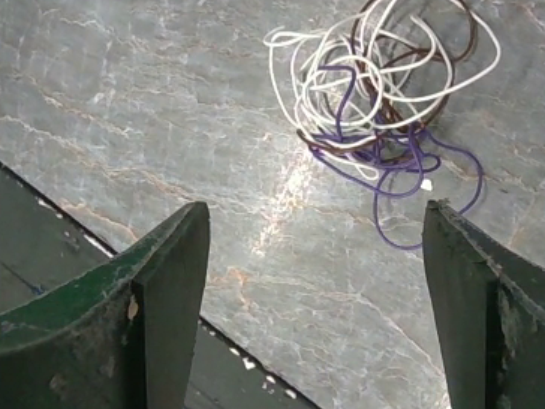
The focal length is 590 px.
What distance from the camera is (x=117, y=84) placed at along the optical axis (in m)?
0.389

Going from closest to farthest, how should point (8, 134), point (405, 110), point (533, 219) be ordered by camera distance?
1. point (533, 219)
2. point (405, 110)
3. point (8, 134)

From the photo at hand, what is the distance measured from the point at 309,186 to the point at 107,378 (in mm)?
264

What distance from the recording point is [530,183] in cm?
28.8

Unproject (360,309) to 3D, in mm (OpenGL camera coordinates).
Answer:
(51, -59, -340)

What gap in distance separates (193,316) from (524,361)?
0.248ft

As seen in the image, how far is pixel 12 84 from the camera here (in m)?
0.428

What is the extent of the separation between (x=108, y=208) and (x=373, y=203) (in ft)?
0.609

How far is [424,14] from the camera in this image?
0.297 metres

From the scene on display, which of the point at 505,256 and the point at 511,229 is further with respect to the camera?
the point at 511,229

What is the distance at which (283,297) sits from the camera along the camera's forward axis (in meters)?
0.360

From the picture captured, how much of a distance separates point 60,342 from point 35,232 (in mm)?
392

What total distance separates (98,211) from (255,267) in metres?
0.122

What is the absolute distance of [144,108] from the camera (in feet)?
1.254

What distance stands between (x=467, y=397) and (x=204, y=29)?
295 mm

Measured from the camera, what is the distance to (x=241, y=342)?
378mm

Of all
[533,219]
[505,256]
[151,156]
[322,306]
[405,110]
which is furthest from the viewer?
[151,156]

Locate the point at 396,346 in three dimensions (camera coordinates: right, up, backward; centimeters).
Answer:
(7.0, -8.0, -33.4)

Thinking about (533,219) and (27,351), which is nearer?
(27,351)

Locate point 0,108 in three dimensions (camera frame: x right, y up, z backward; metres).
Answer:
(-0.197, 0.070, -0.437)

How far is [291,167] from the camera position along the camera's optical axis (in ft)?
1.127

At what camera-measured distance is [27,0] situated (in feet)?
1.348

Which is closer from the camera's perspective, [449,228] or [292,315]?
[449,228]
